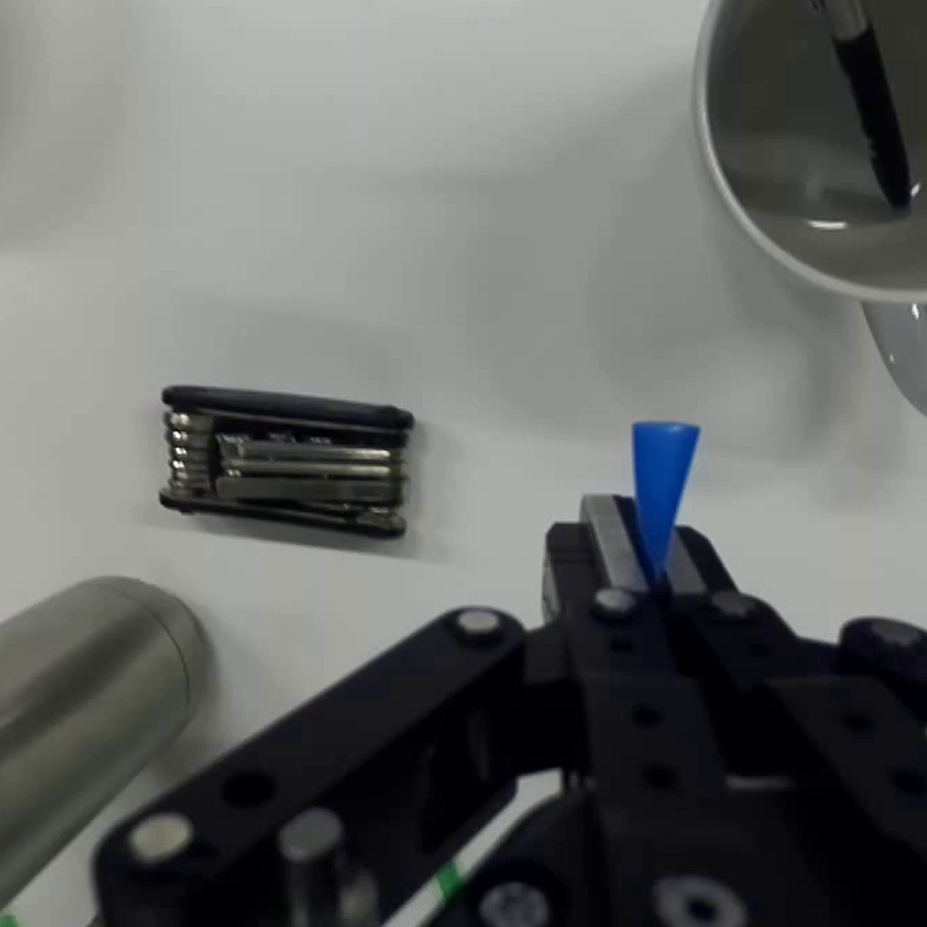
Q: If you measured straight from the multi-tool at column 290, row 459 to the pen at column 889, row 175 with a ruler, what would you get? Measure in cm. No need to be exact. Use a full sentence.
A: The distance from the multi-tool at column 290, row 459 to the pen at column 889, row 175 is 20 cm.
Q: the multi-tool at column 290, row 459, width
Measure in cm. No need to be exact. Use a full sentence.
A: To grasp the multi-tool at column 290, row 459, the gripper must open about 4 cm.
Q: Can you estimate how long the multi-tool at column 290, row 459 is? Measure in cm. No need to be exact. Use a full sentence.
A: Measured along its longest side, the multi-tool at column 290, row 459 is about 8 cm.
